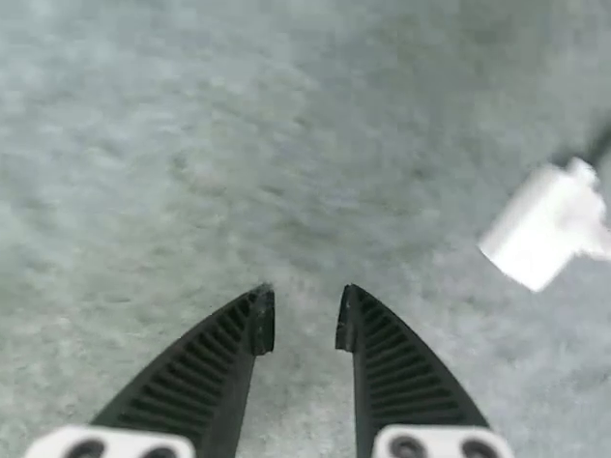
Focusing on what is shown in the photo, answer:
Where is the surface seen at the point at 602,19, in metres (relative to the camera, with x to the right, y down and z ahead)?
(0.128, -0.090, 0.189)

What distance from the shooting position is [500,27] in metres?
0.19

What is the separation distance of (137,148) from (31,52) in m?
0.06

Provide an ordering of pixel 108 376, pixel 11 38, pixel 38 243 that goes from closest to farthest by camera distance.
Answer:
pixel 11 38
pixel 38 243
pixel 108 376

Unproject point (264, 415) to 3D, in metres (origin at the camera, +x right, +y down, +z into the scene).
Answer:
(-0.024, 0.110, 0.260)

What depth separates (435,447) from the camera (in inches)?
2.92

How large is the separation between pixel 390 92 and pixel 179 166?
0.340 feet

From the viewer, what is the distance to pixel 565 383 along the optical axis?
258 mm

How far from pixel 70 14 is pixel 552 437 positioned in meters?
0.34

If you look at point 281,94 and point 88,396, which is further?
point 88,396

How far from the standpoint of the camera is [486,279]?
0.23 meters

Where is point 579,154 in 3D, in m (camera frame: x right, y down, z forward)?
(0.130, -0.035, 0.210)

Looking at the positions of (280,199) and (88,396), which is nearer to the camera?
(280,199)

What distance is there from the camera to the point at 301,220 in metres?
0.22

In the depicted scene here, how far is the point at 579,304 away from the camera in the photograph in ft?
0.79

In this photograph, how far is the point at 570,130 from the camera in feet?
0.68

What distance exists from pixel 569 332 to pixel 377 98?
6.67 inches

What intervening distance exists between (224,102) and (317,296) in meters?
0.11

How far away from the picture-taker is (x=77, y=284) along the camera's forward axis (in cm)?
22.7

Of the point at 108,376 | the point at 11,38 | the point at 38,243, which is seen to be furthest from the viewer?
the point at 108,376

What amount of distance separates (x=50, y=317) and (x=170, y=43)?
15.5 centimetres

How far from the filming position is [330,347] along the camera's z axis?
24.5cm

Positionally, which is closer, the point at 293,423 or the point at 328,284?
the point at 328,284
